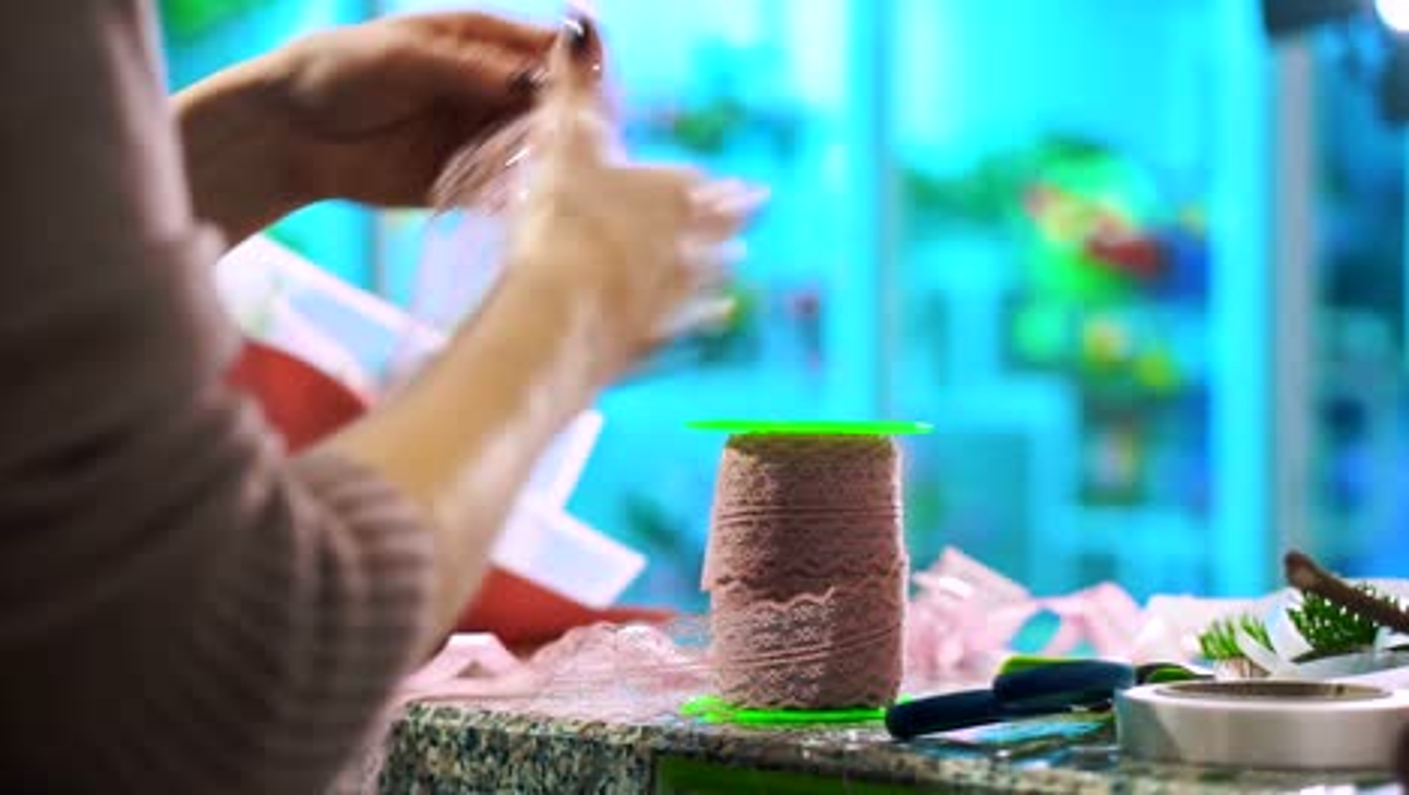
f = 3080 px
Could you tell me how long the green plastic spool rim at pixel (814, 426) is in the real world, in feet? About 0.3 feet
